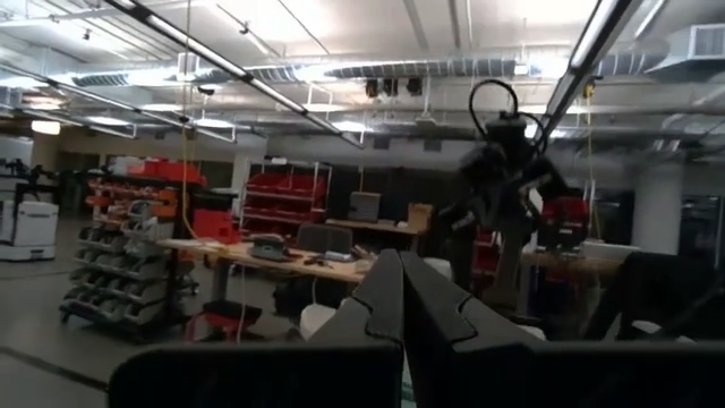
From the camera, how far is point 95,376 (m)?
Roughly 2.40 metres

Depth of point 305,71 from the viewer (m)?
Roughly 4.37 metres

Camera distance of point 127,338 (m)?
Roughly 3.06 metres

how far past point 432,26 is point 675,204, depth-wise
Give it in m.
Roughly 0.77 metres

